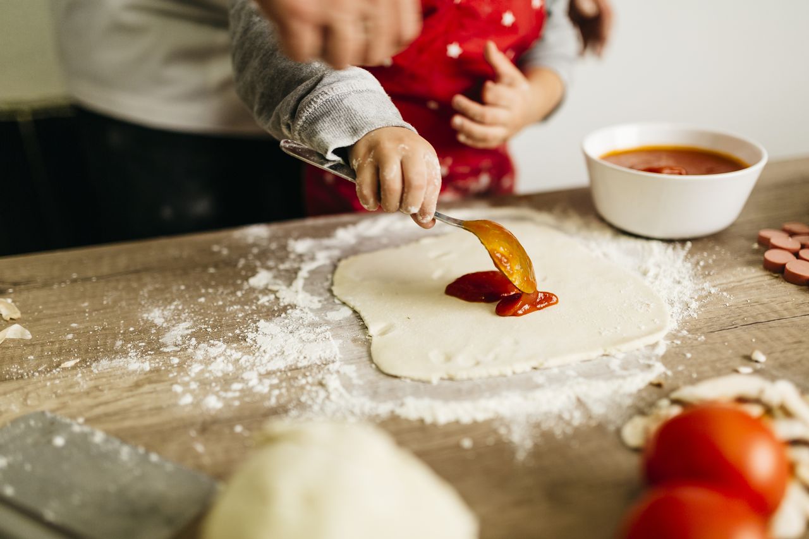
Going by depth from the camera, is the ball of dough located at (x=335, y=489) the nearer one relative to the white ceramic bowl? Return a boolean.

True

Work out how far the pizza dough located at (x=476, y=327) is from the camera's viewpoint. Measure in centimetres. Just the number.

56.3

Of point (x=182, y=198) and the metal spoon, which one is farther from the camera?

point (x=182, y=198)

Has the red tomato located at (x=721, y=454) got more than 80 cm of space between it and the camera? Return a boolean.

False

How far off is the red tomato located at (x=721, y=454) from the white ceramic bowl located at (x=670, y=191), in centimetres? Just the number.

27.7

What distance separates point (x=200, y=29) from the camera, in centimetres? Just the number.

77.5

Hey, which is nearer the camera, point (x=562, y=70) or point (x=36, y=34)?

point (x=562, y=70)

